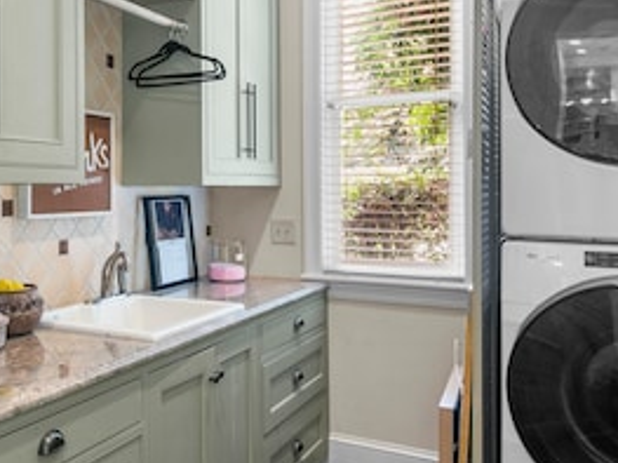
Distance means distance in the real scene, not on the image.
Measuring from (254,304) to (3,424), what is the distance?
4.36 feet

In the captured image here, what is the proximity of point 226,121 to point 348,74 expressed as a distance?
0.70 meters

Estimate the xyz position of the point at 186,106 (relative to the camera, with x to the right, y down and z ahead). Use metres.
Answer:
(-0.48, -0.49, 2.62)

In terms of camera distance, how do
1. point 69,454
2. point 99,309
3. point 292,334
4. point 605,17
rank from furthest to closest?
point 292,334 > point 99,309 > point 605,17 > point 69,454

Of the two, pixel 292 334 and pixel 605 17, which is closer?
pixel 605 17

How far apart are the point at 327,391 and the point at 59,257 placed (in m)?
1.46

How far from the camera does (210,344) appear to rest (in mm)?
2143

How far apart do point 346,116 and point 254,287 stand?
0.89 m

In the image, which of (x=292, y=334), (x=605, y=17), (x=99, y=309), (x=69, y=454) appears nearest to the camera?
(x=69, y=454)

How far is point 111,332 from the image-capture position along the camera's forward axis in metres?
1.96

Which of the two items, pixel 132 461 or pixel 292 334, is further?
pixel 292 334

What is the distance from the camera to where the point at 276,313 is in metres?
2.67

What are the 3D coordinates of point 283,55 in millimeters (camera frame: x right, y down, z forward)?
(-137, -835, 3266)

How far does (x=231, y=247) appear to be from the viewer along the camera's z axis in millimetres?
3265

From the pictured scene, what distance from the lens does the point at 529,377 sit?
1.99 m

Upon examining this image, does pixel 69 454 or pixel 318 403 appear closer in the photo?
pixel 69 454

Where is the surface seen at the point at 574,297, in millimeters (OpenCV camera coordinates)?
(640, 159, 1959)

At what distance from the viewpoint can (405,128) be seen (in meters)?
3.14

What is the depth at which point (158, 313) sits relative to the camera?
2.56m

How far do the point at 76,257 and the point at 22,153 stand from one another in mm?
896

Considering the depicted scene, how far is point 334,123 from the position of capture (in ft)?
10.6

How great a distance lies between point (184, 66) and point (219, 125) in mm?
274

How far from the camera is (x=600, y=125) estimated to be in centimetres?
198
